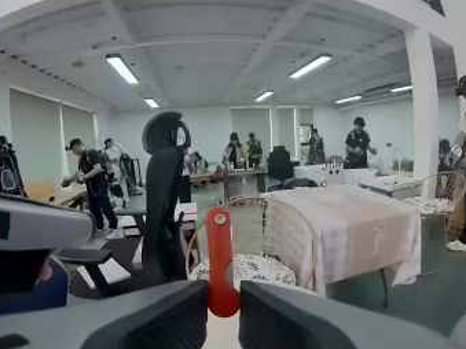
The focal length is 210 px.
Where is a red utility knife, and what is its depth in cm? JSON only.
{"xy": [223, 264], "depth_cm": 8.6}
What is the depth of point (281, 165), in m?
4.621
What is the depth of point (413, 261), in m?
0.818
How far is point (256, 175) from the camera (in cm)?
400.3
